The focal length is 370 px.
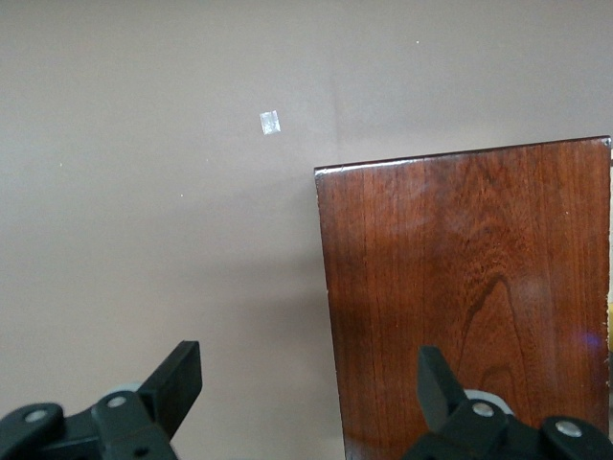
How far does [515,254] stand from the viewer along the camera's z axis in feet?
1.090

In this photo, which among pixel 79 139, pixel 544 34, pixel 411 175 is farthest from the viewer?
pixel 79 139

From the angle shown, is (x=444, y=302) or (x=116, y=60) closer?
(x=444, y=302)

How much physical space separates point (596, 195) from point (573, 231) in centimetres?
3.5

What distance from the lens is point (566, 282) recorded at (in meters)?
0.334

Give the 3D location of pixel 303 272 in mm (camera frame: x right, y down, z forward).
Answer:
(-10, 57, 557)

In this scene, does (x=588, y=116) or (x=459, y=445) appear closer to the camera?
(x=459, y=445)

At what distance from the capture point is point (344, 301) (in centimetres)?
34.5

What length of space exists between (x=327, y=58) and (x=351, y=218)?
0.291 metres

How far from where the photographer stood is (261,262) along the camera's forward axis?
556mm

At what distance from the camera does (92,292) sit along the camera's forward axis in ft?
1.878

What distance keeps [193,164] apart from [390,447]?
0.435 metres

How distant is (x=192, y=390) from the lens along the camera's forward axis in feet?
0.478

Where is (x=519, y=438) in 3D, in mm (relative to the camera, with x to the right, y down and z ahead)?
(56, 54, 98)

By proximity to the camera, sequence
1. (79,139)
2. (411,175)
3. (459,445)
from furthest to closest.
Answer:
(79,139)
(411,175)
(459,445)

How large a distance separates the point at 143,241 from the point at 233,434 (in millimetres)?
342

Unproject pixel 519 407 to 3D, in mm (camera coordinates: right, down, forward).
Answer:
(203, 168, 355)

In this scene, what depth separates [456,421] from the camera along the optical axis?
0.325ft

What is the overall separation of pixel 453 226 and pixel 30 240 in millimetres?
604

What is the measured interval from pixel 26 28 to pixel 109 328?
1.475ft

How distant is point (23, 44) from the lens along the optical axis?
523mm

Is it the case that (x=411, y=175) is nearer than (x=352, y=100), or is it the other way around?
(x=411, y=175)

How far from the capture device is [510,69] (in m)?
0.506
